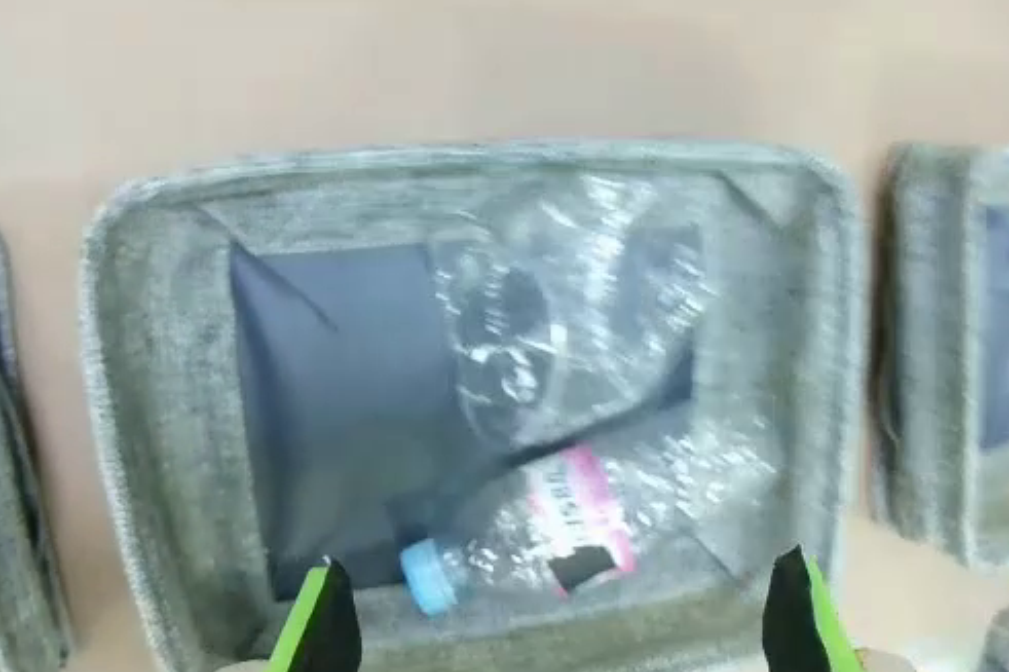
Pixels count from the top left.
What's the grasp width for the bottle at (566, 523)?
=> 57 mm
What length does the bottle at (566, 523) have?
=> 132 mm
